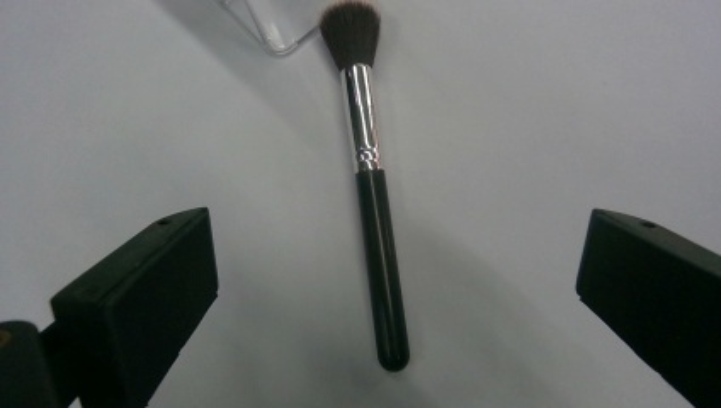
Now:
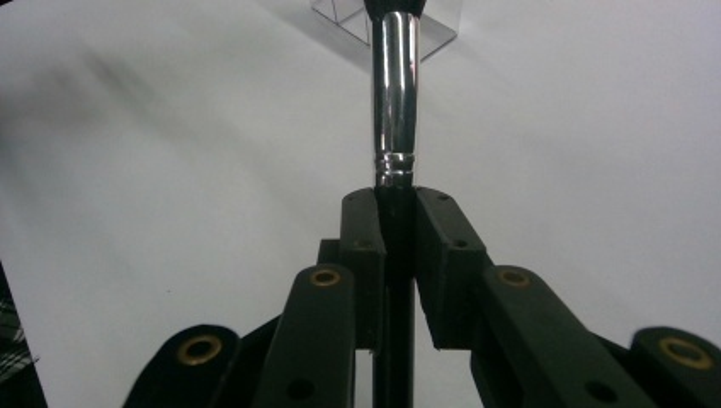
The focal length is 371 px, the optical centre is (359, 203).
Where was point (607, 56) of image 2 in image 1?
[595, 41]
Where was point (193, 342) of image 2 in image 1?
on the gripper
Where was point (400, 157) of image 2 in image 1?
moved
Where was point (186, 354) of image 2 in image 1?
on the gripper
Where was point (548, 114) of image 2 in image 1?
[490, 152]
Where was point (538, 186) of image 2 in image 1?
[458, 287]
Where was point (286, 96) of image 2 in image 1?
[86, 100]
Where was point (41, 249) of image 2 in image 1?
out of view
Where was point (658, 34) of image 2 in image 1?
out of view
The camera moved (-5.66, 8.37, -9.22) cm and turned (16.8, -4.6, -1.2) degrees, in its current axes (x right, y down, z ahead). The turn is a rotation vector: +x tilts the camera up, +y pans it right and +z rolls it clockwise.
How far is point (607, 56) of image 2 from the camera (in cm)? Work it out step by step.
In image 1: (595, 41)
Lens distortion: small
With the camera's turn undone = (595, 41) rotated by (-16.8, 4.6, 1.2) degrees = (620, 159)
Shift in y = 159 - 56 = 103 px
Pixels from centre = 159 - 203 = -44 px
Depth = (focal length * move down - pixels from centre * move ahead) / shift = (371 * 8.37 - (-44) * (-9.22)) / 103 = (3105.27 - 405.68) / 103 = 2699.59 / 103 = 26.2 cm
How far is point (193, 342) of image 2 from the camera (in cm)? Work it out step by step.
In image 1: it moves with the camera, so can't triangulate
Depth ~ 5.8 cm
